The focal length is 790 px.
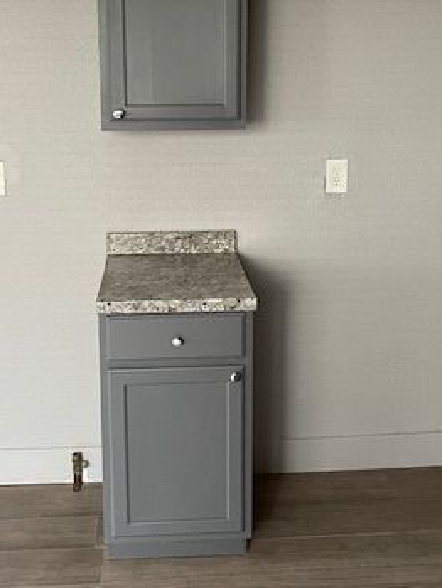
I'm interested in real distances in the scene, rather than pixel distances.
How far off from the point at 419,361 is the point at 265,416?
2.08 ft

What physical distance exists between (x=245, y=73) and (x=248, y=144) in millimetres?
374

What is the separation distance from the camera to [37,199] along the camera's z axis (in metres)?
2.81

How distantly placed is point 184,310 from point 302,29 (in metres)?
1.11

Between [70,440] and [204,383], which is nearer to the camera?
[204,383]

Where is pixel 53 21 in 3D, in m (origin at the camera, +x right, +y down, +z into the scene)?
(-0.58, -0.94, 2.64)

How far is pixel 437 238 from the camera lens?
2981 millimetres

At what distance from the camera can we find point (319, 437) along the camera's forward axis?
10.4ft

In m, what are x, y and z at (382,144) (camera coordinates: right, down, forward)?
(0.58, -0.55, 2.86)

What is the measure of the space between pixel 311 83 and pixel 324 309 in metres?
0.85

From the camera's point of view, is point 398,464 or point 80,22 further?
point 398,464

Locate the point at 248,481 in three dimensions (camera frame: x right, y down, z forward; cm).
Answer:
(9, 60, 258)

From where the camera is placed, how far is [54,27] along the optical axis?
8.68 feet

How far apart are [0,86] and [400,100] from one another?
1.42 m

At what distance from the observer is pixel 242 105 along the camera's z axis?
2.50 meters

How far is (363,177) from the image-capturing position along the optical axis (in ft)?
9.47

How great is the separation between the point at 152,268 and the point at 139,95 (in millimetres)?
598

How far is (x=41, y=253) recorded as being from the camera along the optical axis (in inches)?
113

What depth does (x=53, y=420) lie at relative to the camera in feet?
9.99

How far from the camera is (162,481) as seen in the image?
253 centimetres

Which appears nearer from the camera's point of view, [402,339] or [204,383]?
[204,383]
